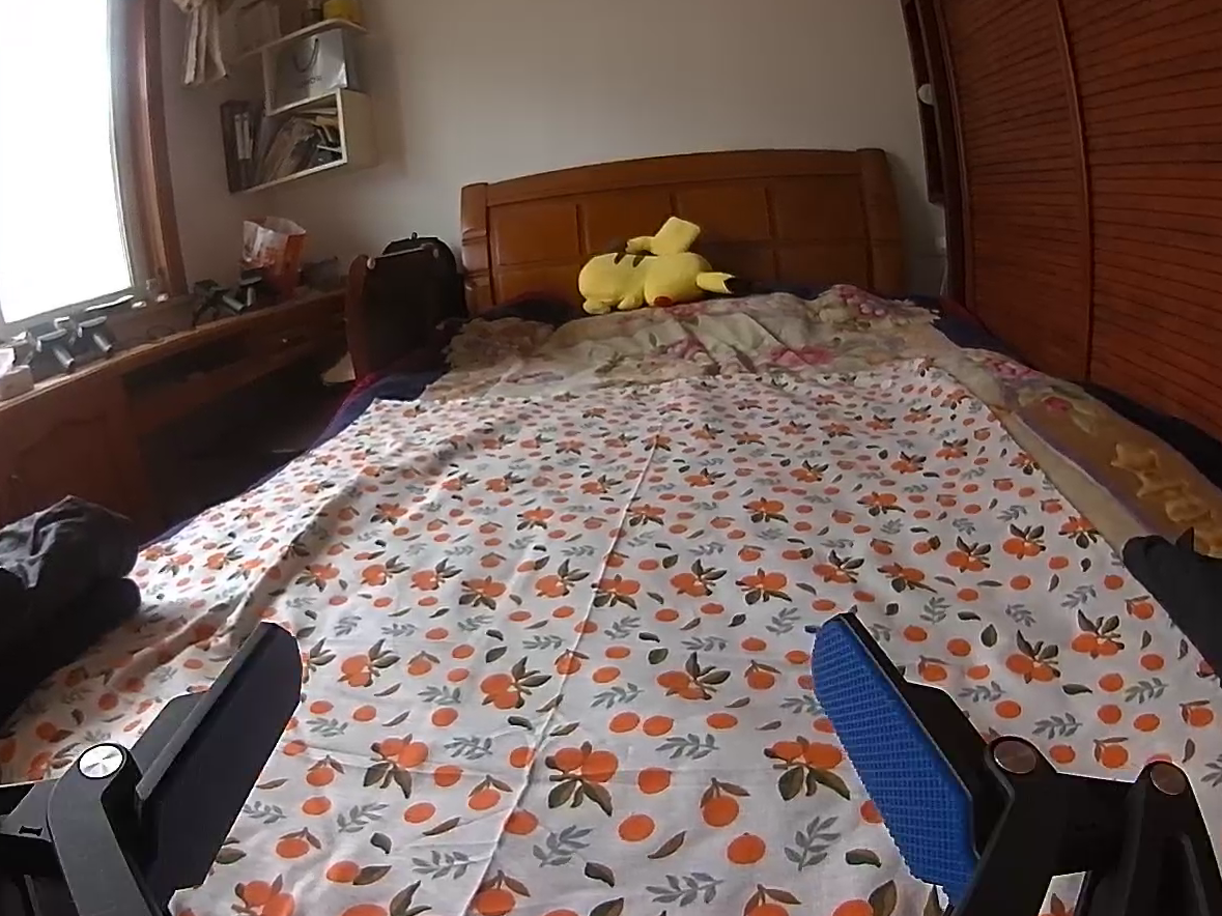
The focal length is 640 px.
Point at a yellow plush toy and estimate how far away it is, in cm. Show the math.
Location: (659, 270)
Edge pixels: (579, 280), (699, 255)
Size in the image = √((699 − 579)² + (280 − 255)²) = 123 px
Real size ≈ 37.5 cm
Distance from the camera = focal length × real size / size in the image = 640 × 37.5 / 123 = 195.1 cm
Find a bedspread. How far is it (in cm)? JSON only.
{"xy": [561, 827], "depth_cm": 32.6}
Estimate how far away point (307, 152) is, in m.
2.065
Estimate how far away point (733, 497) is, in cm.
74.0
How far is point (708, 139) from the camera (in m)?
1.939
